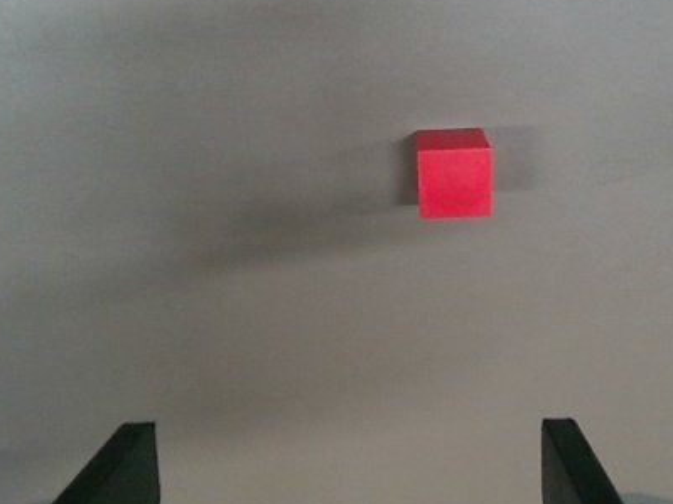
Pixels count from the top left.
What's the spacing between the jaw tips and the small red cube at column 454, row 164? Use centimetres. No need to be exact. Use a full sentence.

The small red cube at column 454, row 164 is located 17 cm from the end effector's fingertips.

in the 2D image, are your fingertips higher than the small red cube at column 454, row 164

No.

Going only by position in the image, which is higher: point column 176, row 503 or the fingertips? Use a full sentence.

In the image, the fingertips appear higher than point column 176, row 503.

